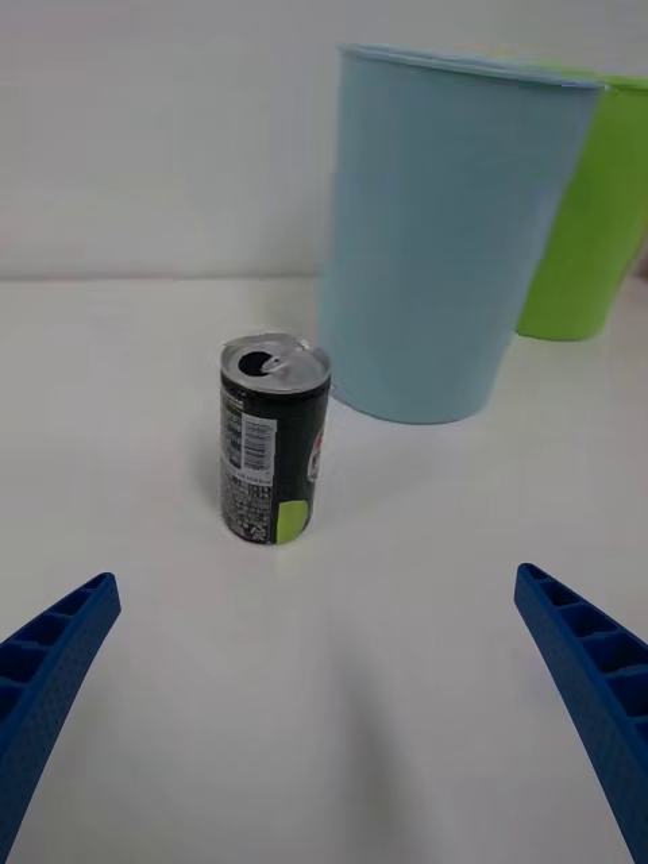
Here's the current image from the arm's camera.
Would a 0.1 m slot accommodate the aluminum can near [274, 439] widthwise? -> yes
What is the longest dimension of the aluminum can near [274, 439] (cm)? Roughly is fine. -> 11 cm
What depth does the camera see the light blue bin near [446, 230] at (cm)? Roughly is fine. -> 31 cm
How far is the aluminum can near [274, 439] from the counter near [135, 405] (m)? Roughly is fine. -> 0.19 m
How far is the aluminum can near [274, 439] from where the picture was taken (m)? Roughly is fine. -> 0.25 m
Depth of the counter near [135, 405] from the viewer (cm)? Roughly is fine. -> 39 cm
